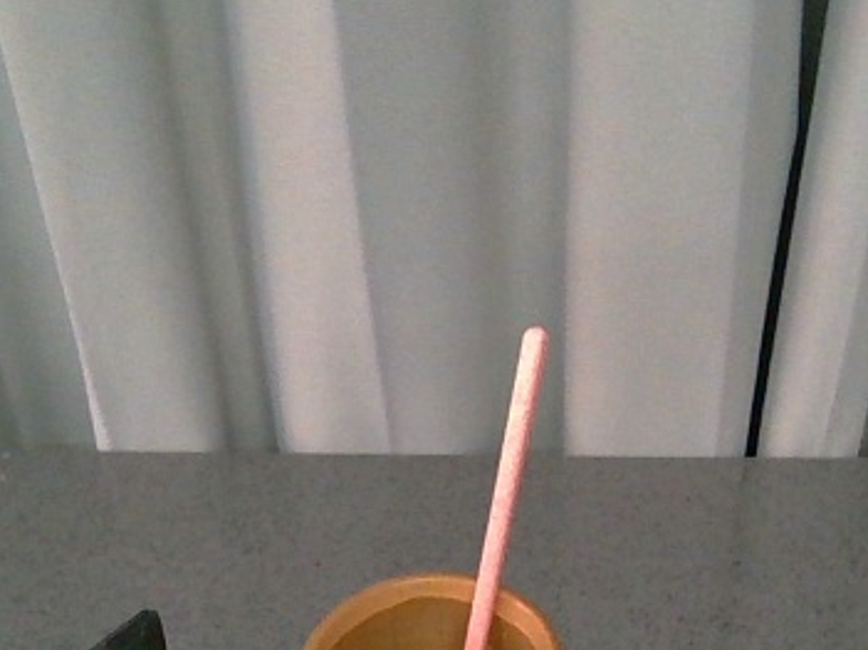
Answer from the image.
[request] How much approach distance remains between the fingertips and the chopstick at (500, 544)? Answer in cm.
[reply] It's 18.4 centimetres.
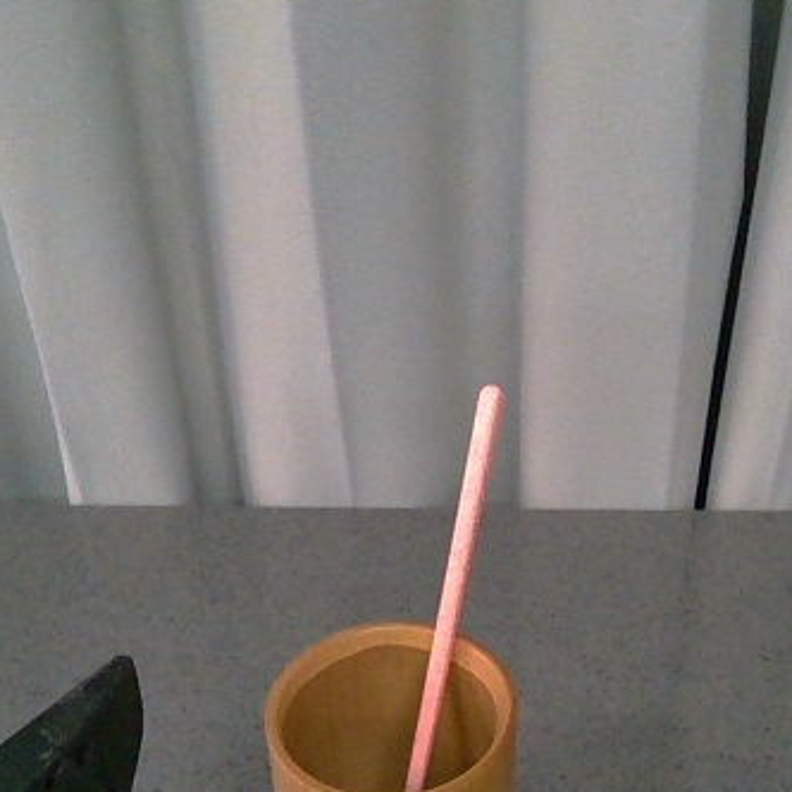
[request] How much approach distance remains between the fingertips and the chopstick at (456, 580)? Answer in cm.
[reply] It's 18.6 centimetres.
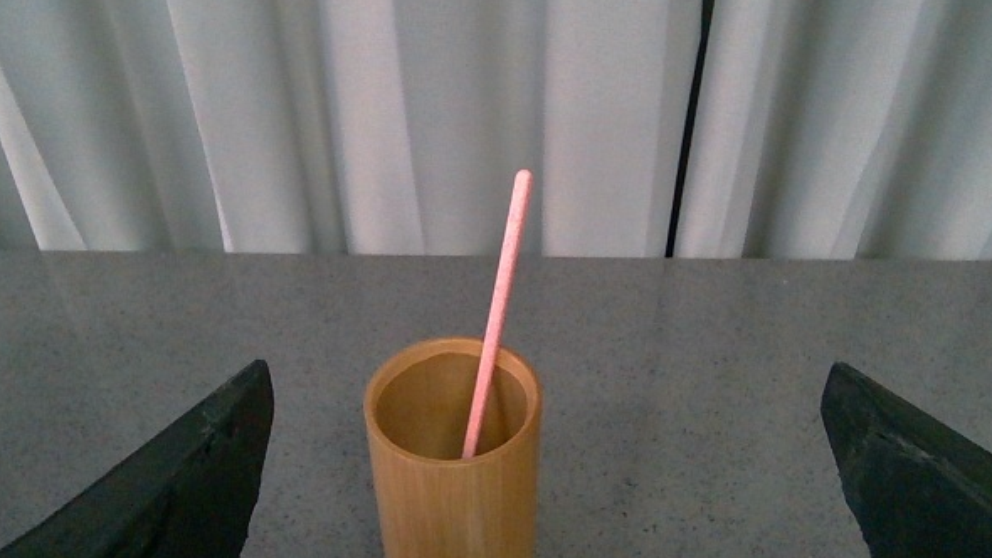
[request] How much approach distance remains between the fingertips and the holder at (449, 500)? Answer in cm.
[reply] It's 11.2 centimetres.
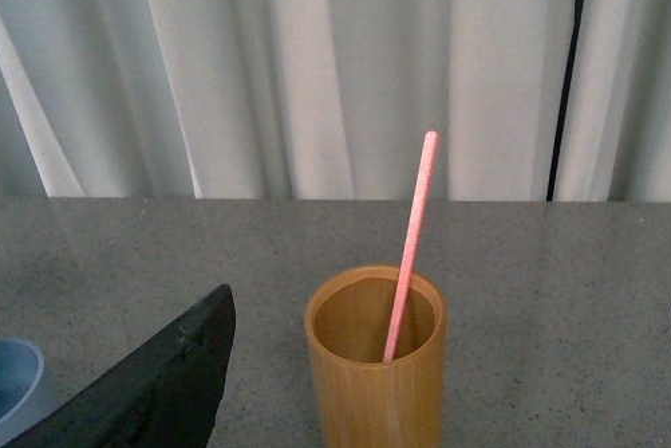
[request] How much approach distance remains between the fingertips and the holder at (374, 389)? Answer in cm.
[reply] It's 11.2 centimetres.
